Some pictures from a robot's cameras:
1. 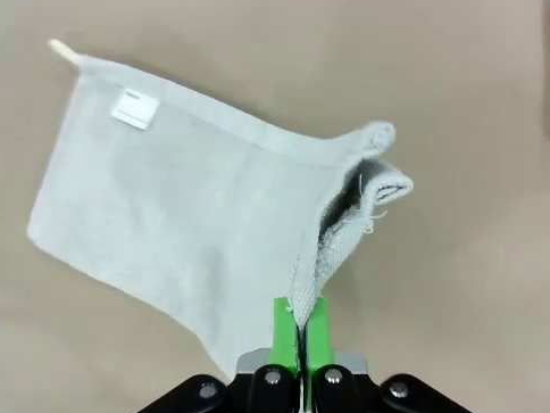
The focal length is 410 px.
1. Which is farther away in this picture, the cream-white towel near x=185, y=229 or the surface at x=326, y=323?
The cream-white towel near x=185, y=229 sits farther back.
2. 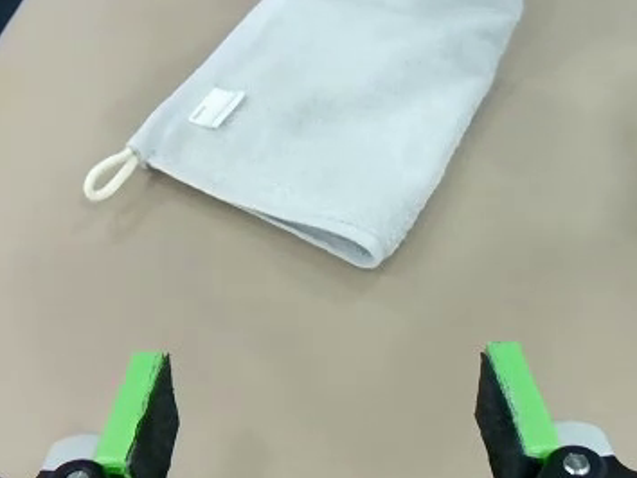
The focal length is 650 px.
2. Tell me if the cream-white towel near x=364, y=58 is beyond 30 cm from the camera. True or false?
True
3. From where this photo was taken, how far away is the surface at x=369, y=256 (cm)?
Estimated at 34 cm.
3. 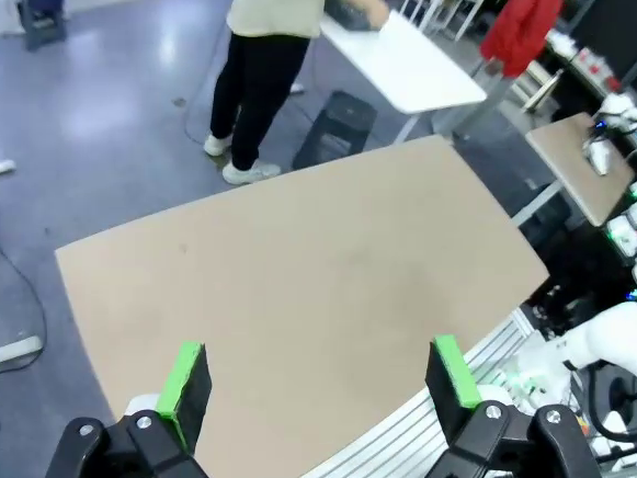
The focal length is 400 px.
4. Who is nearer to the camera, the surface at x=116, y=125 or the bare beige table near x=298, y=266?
Going with the bare beige table near x=298, y=266.
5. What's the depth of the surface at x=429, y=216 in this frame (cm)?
106 cm from the camera.
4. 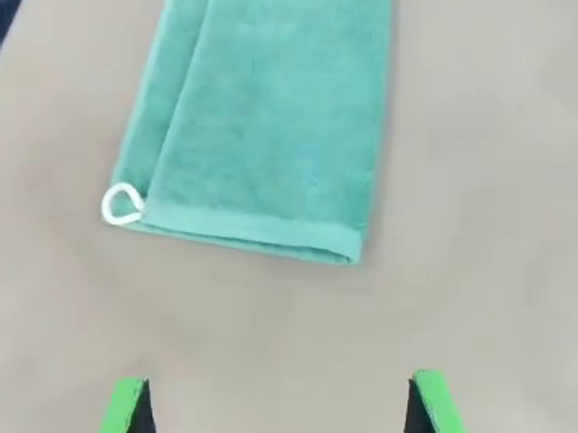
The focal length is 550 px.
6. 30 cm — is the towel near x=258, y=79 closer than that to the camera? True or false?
False
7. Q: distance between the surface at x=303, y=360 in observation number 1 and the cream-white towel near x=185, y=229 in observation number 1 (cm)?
Estimated: 22 cm.
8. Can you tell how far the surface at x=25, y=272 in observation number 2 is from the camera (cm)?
It's about 34 cm away.
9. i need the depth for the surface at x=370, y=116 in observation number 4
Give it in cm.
Somewhere near 42 cm.
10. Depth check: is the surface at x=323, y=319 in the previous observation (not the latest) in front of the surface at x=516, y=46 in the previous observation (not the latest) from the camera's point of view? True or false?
True
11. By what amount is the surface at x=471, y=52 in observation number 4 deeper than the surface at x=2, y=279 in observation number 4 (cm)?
Just about 10 cm.
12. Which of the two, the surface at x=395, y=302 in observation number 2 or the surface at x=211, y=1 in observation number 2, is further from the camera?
The surface at x=211, y=1 in observation number 2, I'd say.
